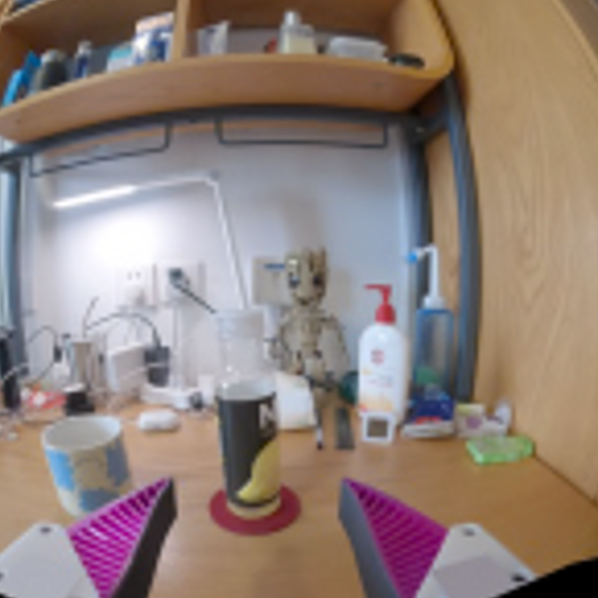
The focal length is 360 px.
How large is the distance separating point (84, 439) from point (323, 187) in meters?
0.60

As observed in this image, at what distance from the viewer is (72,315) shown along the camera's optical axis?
0.66 metres

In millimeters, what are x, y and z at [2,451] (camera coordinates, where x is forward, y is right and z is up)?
(340, -412, -204)

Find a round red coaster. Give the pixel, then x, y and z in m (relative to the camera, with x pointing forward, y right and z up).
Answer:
(253, 525), at (0.275, -0.036, -0.201)

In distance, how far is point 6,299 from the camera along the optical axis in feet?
1.99

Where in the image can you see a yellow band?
[261, 476]

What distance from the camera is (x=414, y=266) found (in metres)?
0.69

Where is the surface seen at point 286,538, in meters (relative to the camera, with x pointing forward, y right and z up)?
(0.261, -0.005, -0.204)

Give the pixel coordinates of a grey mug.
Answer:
[88,463]

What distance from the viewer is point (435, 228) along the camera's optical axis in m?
0.67

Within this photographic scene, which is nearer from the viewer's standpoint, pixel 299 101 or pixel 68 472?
pixel 68 472

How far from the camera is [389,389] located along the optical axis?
0.49m

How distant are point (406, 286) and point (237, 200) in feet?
1.25

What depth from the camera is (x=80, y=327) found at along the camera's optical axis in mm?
661

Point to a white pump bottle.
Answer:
[385,364]

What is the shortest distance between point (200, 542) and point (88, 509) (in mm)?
109

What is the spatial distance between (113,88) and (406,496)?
65.4 centimetres

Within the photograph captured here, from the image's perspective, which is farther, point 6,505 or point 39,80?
point 39,80

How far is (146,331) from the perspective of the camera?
26.51 inches

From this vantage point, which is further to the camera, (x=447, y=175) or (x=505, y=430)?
(x=447, y=175)

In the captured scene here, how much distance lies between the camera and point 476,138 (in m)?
0.48
